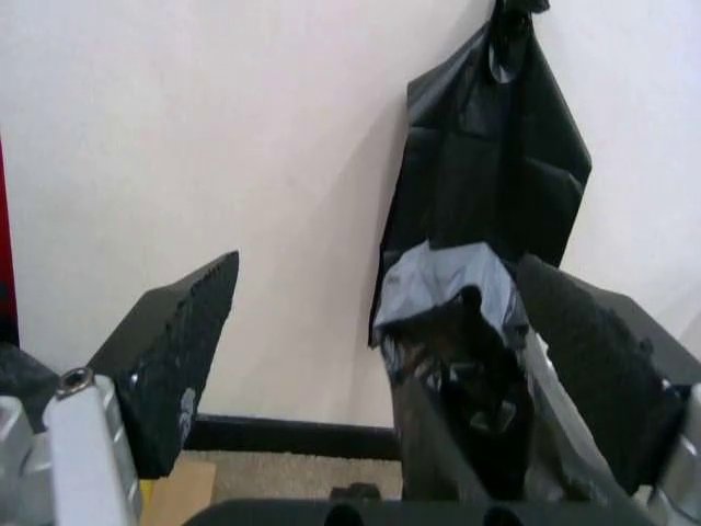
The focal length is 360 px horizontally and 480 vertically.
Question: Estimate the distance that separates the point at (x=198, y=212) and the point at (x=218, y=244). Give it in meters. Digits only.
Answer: 0.04

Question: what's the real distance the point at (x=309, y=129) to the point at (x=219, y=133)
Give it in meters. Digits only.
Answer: 0.12

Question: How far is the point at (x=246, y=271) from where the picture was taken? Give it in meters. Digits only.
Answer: 0.52

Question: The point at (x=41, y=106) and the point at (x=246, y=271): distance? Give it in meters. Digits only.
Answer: 0.28

